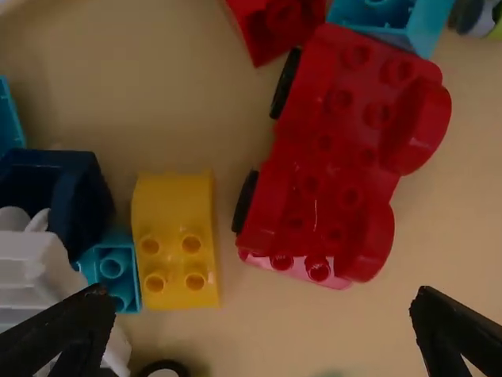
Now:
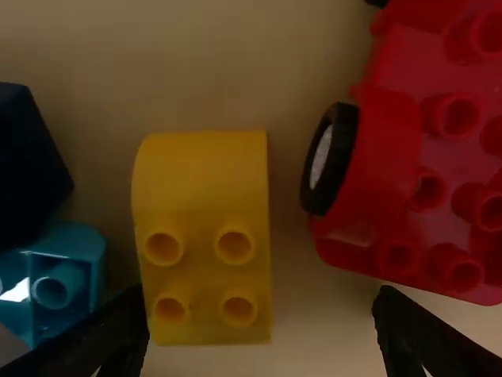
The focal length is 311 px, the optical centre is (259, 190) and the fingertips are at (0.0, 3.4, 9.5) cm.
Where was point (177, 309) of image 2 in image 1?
[159, 283]
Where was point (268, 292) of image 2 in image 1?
[214, 273]
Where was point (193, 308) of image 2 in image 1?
[169, 282]
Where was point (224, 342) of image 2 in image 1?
[189, 304]
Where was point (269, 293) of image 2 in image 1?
[214, 273]
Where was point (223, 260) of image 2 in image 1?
[185, 253]
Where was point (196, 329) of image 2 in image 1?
[171, 296]
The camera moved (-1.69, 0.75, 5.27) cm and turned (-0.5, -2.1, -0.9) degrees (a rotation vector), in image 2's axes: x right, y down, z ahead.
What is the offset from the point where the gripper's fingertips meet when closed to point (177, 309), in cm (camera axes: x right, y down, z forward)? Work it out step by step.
Same point in image 1: (159, 283)
Lens distortion: small
With the camera's turn undone = (159, 283) rotated by (0.5, 2.1, 0.9) degrees = (170, 278)
Shift in y = 278 - 309 = -31 px
Pixels from centre = 278 - 190 = 88 px
Depth = (focal length × move down - pixels from centre × move ahead) / shift = (311 × 0.75 - 88 × 5.27) / (-31) = (233.25 - 463.76) / (-31) = -230.51 / (-31) = 7.4 cm
Right of the camera = (x - centre x) × depth / focal length = (177 - 259) × 7.4 / 311 = -2.0 cm
Down from the camera = (y - centre y) × depth / focal length = (309 - 190) × 7.4 / 311 = 2.8 cm
Offset = (right, down, depth) - fingertips = (-2.0, 2.8, 7.4) - (0.0, 3.4, 9.5) = (-2.0, -0.6, -2.1) cm
Would closing now pinch that exact spot? maybe
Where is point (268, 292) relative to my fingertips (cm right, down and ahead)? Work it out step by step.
Same point in image 1: (214, 273)
Lens distortion: small
With the camera's turn undone = (214, 273) rotated by (0.5, 2.1, 0.9) degrees = (224, 269)
Shift in x = 224 - 268 = -44 px
Pixels from centre = 224 - 259 = -35 px
Depth = (focal length × move right - pixels from centre × move ahead) / shift = (311 × (-1.69) - (-35) × 5.27) / (-44) = (-525.59 - (-184.45)) / (-44) = -341.14 / (-44) = 7.8 cm
Right of the camera = (x - centre x) × depth / focal length = (268 - 259) × 7.8 / 311 = 0.2 cm
Down from the camera = (y - centre y) × depth / focal length = (292 - 190) × 7.8 / 311 = 2.6 cm
Offset = (right, down, depth) - fingertips = (0.2, 2.6, 7.8) - (0.0, 3.4, 9.5) = (0.2, -0.8, -1.7) cm
Would closing now pinch that exact spot? maybe
